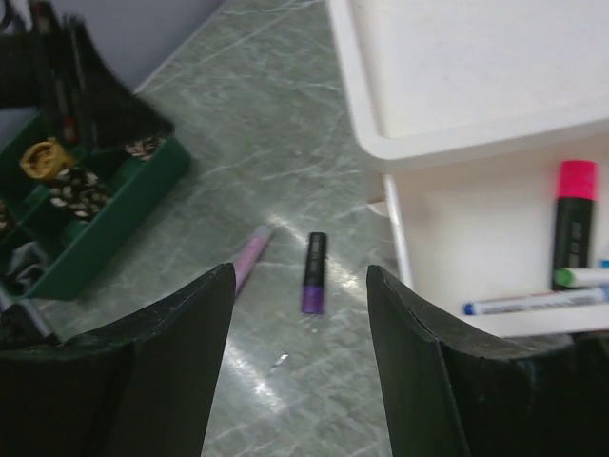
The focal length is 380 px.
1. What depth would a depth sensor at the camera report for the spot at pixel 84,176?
about 531 millimetres
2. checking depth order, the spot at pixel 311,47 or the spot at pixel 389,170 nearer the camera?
the spot at pixel 389,170
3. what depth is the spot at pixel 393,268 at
about 472 millimetres
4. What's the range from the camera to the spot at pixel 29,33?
about 266 millimetres
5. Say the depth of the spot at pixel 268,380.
about 458 millimetres
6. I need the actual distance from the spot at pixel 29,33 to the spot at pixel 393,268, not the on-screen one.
about 415 millimetres
